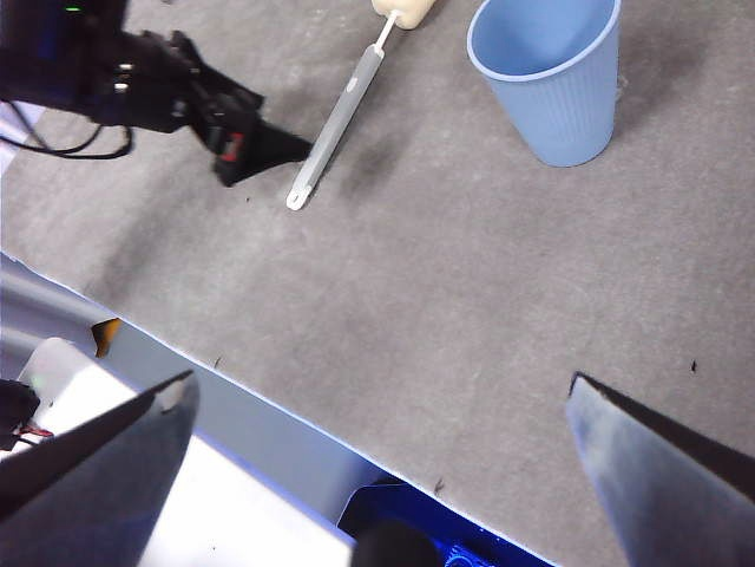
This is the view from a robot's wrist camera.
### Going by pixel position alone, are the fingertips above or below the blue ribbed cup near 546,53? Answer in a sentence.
The fingertips appear below the blue ribbed cup near 546,53 in the photo.

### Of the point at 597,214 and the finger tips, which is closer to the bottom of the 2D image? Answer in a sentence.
The finger tips are closer to the bottom edge than the point at 597,214.

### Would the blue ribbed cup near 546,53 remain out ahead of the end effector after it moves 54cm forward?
no

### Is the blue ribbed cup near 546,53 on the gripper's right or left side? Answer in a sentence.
The blue ribbed cup near 546,53 is positioned to the gripper's right.

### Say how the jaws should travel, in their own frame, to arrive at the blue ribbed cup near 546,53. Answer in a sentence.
In the end effector's own frame, reaching the blue ribbed cup near 546,53 takes a move of 10.1cm right, 8.4cm up and 24.9cm forward.

